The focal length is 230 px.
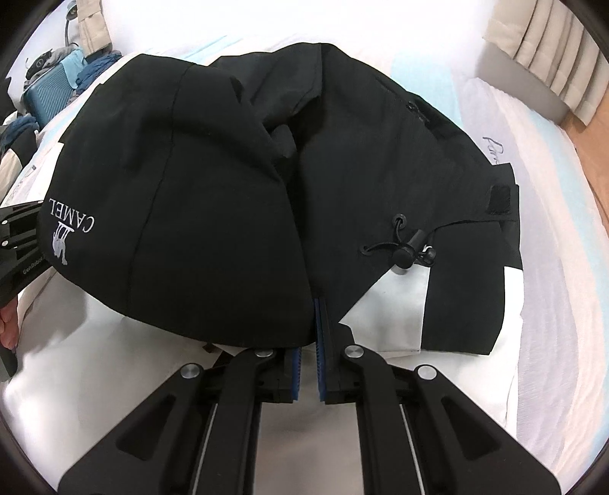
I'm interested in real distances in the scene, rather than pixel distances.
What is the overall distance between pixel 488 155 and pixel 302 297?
1.232 ft

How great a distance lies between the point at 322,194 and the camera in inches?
5.46

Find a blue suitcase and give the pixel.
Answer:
(48, 95)

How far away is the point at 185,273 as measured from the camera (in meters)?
0.072

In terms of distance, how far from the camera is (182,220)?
0.074 metres

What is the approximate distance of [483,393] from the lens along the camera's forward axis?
0.091m

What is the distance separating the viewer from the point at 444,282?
121 mm

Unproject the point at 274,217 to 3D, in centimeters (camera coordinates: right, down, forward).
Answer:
(-1.4, -1.2, 8.8)

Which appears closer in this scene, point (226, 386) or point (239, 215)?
point (226, 386)

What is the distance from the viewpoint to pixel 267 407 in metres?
0.095

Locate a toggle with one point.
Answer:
[407, 251]

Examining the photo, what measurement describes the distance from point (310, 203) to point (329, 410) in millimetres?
114

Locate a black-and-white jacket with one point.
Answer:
(400, 160)

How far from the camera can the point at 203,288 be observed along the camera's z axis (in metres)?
0.074

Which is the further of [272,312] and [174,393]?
[272,312]

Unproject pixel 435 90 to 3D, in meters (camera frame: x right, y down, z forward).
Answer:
(0.253, -0.319, 0.342)

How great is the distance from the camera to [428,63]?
40.4 cm

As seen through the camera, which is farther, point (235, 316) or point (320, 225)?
point (320, 225)

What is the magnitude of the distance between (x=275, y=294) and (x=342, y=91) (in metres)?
0.175

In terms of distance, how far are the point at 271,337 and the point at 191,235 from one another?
0.047 metres
